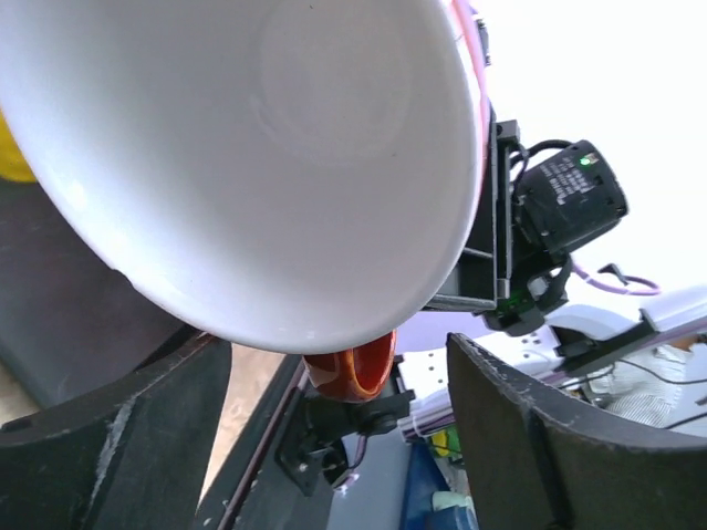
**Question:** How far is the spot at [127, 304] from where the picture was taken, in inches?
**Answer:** ~15.9 inches

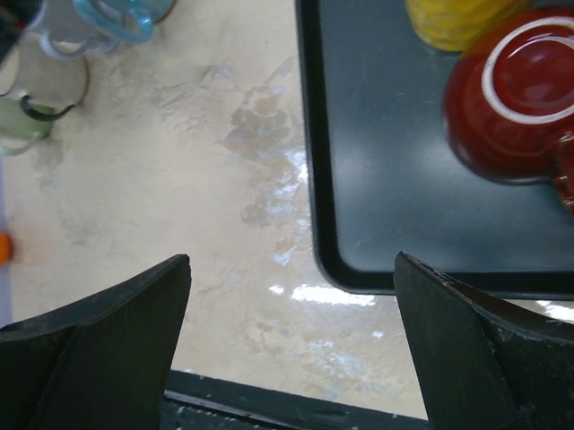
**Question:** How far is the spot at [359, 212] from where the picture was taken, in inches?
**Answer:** ~12.5 inches

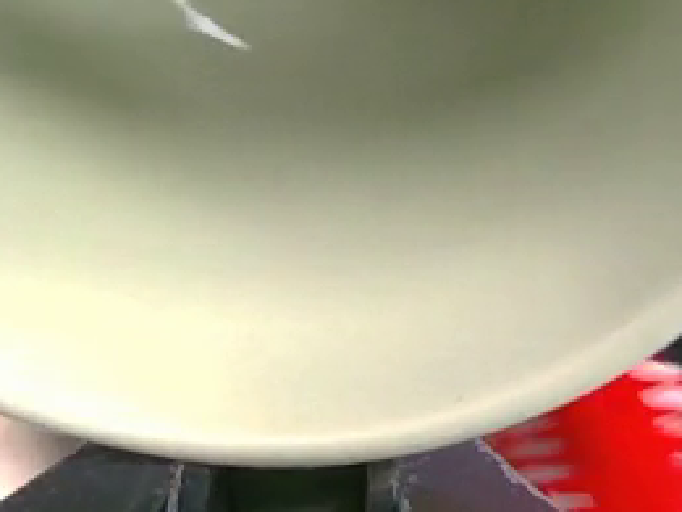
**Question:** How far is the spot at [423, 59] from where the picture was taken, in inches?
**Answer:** ~4.9 inches

